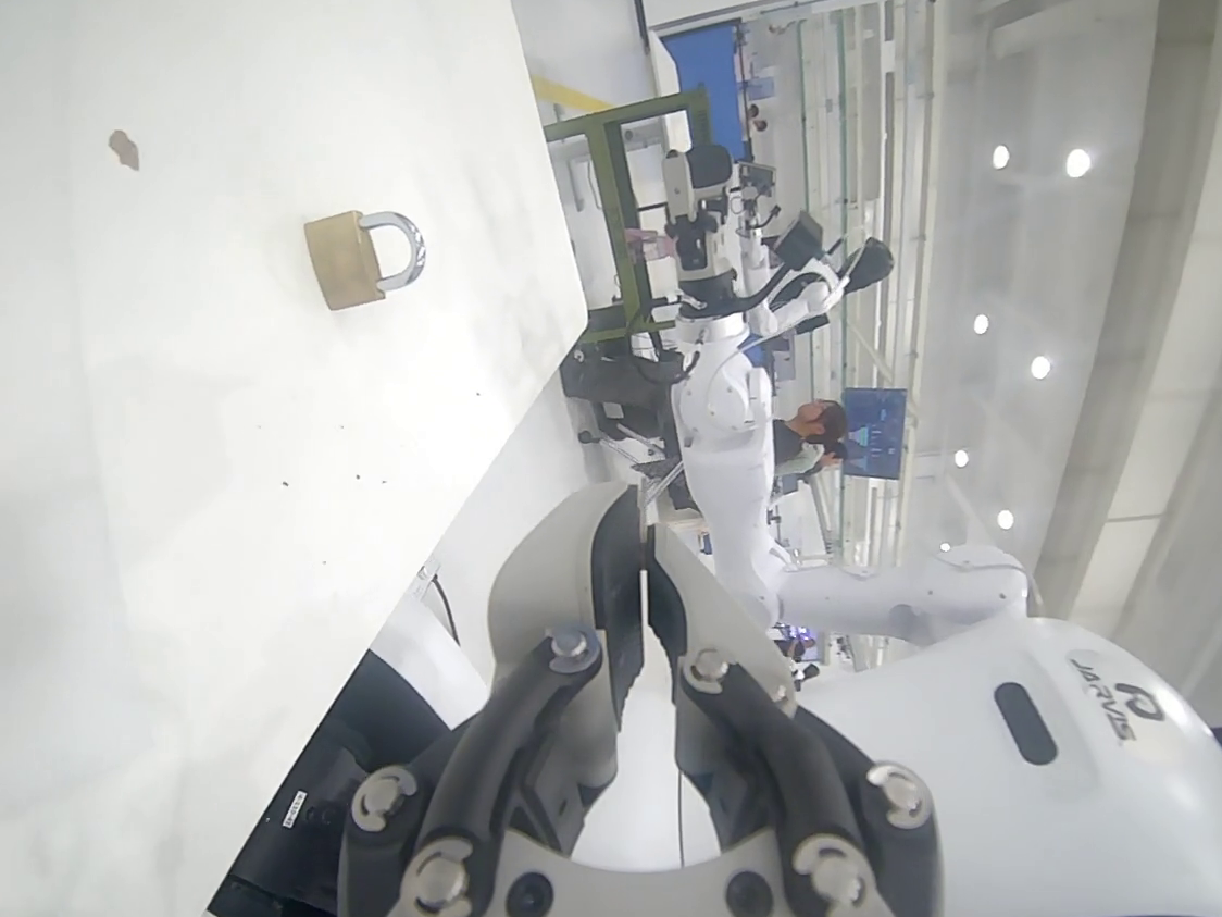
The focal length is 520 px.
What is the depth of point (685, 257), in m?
0.495
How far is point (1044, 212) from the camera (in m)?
3.756
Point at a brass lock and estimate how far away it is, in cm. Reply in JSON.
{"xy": [350, 276], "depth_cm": 27.3}
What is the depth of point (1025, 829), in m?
0.321
